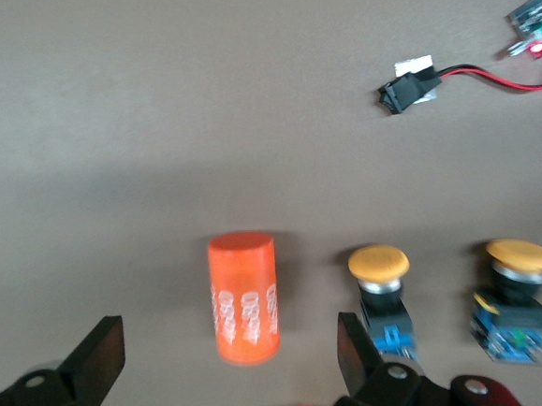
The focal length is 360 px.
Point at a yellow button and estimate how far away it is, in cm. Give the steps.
Location: (380, 263)
Edge pixels: (348, 263), (409, 263)
Size in the image = 409 - 348 = 61 px
Real size: about 3.9 cm
Depth = focal length * real size / size in the image = 360 * 3.9 / 61 = 23.0 cm
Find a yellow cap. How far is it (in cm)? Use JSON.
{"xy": [524, 256], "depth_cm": 23.7}
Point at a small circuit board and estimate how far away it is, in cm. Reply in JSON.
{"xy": [532, 18], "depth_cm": 23.2}
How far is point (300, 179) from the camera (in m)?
0.27
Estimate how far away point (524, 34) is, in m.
0.23
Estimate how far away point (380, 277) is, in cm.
23.6
